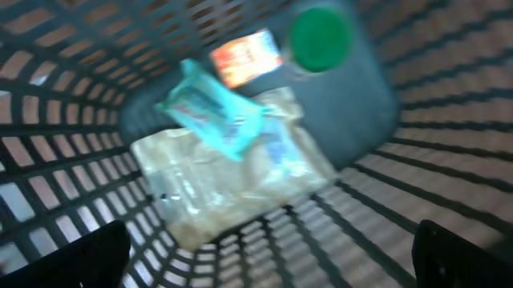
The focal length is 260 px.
Ignore everything else; how wide is the orange-labelled packet at pixel x=246, y=58? Measure in cm. Return JSON.
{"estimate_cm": 5.5}
Can you tell how far the green-capped container is from the camera? Measure in cm. Return JSON.
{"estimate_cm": 29.0}
Tell me the distance from the camera to the teal packet at pixel x=213, y=112. Measure in cm. Return JSON.
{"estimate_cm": 33.1}
Which object has the greater depth, the basket or the orange-labelled packet at pixel x=246, y=58? Return JSON.
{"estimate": "orange-labelled packet"}
Could you tell me how long the orange-labelled packet at pixel x=246, y=58 is in the real world? Measure in cm. Return JSON.
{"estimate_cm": 8.5}
